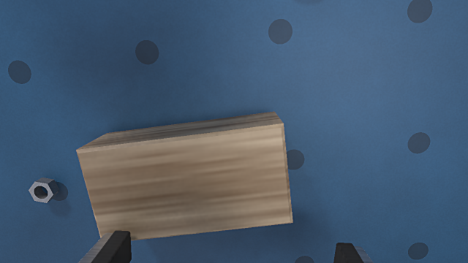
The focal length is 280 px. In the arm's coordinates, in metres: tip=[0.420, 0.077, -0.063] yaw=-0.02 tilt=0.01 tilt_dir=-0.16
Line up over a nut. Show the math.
Nut: at (40, 193)
Where the gripper would land: (233, 211)
Offset right in the image ≈ -0.090 m
Offset up in the image ≈ 0.005 m
Image right, in the arm's axes = (cos(yaw), sin(yaw)) = (cos(-0.02), sin(-0.02)) = (1.000, -0.020)
Image up, in the arm's axes = (-sin(yaw), cos(yaw)) = (0.020, 1.000)
Move = offset right × image right + offset up × image up = -0.090 × (1.000, -0.020) + 0.005 × (0.020, 1.000) = (-0.090, 0.007) m
Target = tip + move = (0.420, 0.077) + (-0.090, 0.007) = (0.330, 0.084) m
Length of the move = √((-0.090)² + 0.007²) = 0.090 m
Lined up before the move (within 0.02 m)? 0.090 ≥ 0.02, so no
